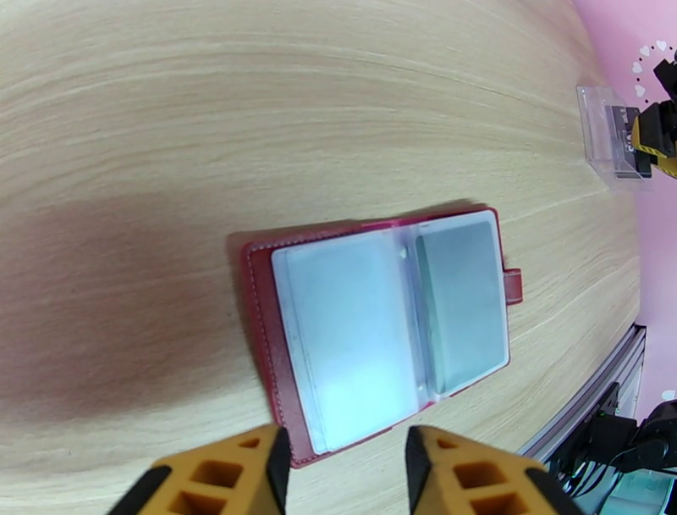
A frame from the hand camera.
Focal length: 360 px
**Question:** what's the real distance the card holder at column 381, row 322 to pixel column 416, row 246
Tell me briefly.
**Answer:** Looks like 41 millimetres.

**Question:** Looking at this photo, what's the depth of pixel column 416, row 246? Tell me briefly.
**Answer:** Approximately 170 millimetres.

**Question:** what depth is the card holder at column 381, row 322 at
Tell me briefly.
**Answer:** Close to 161 millimetres.

**Question:** How far off is pixel column 582, row 193 from whoever took this picture? Tell me briefly.
**Answer:** The depth is 290 millimetres.

**Question:** Which is closer to where the photo was taken from, pixel column 373, row 419 or pixel column 437, row 173? Tell me briefly.
**Answer:** Pixel column 373, row 419 is in front.

**Question:** Estimate how far from the lens pixel column 359, row 379 is. Tell me briefly.
**Answer:** It's roughly 155 millimetres from the lens.

**Question:** What distance separates pixel column 507, row 466 from the camera? Tell me briefly.
**Answer:** 63 millimetres.

**Question:** What is the direct line distance between pixel column 437, row 173 and pixel column 507, row 466? Tell me briefly.
**Answer:** Close to 161 millimetres.

